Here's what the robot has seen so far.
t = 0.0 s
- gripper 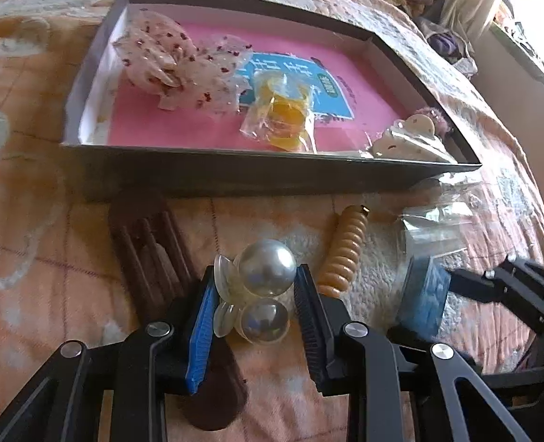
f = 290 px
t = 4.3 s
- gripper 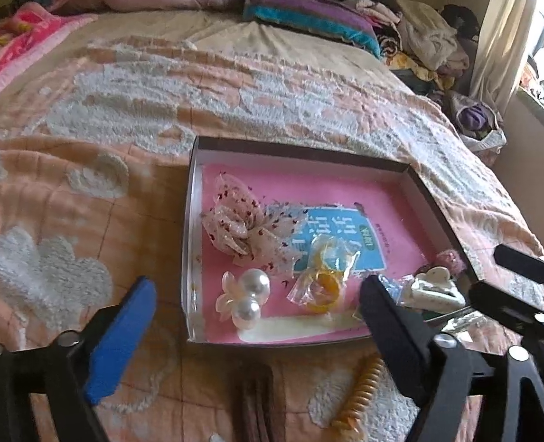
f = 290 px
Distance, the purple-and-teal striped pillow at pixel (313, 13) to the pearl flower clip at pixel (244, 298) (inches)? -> 45.4 inches
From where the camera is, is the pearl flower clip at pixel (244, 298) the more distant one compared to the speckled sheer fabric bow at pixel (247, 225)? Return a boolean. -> false
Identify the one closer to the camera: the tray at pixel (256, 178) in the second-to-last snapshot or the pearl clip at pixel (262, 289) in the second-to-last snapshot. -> the pearl clip
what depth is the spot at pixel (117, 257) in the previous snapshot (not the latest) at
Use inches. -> Roughly 4.7 inches from the viewpoint.
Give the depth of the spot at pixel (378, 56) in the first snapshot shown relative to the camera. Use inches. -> That's 12.0 inches.
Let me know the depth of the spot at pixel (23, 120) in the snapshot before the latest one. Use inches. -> Around 5.1 inches.
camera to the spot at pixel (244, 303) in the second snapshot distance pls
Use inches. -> 7.8 inches, roughly.
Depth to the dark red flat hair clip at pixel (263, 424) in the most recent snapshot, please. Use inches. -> Approximately 6.8 inches.
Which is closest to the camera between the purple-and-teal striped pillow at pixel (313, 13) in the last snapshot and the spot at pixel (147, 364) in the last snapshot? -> Should be the spot at pixel (147, 364) in the last snapshot.
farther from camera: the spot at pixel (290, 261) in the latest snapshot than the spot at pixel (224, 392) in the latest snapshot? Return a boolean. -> true
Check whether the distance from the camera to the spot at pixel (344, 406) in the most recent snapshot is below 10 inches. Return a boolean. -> true
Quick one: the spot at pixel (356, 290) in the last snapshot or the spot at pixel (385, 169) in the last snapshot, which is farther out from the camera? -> Probably the spot at pixel (385, 169) in the last snapshot.
